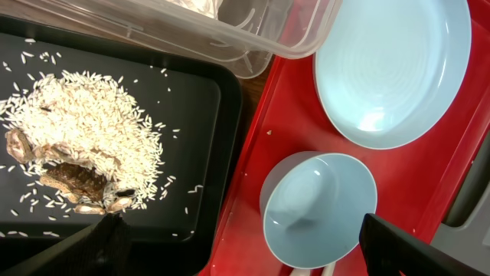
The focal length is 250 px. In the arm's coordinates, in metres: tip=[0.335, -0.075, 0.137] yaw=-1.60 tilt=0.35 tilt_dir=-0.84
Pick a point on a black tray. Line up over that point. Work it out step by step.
Black tray: pixel (200, 115)
Where the gripper would land: (204, 142)
Gap right in the picture ≈ -0.004 m
Gap up in the picture ≈ 0.026 m
Picture right, in the arm's axes = (cos(yaw), sin(yaw)) = (cos(-1.60), sin(-1.60)) = (-0.029, -1.000)
Picture up, in the arm's axes = (-sin(yaw), cos(yaw)) = (1.000, -0.029)
Move = gap right × picture right + gap up × picture up = -0.004 × (-0.029, -1.000) + 0.026 × (1.000, -0.029) = (0.026, 0.003) m
Target = tip + move = (0.335, -0.075) + (0.026, 0.003) = (0.361, -0.072) m
Distance to move = √(0.026² + 0.003²) = 0.026 m
Lined up already (within 0.02 m)? 0.026 ≥ 0.02, so no
